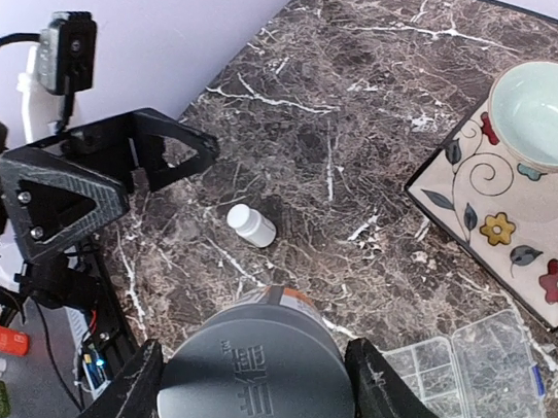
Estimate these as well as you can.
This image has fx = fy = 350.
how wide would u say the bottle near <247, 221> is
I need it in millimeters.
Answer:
~30 mm
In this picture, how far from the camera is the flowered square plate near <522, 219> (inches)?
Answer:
~10.3 in
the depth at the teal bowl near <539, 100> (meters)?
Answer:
~0.261 m
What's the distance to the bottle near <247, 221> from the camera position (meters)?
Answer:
~0.372 m
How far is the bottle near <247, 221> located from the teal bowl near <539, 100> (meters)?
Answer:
~0.330 m
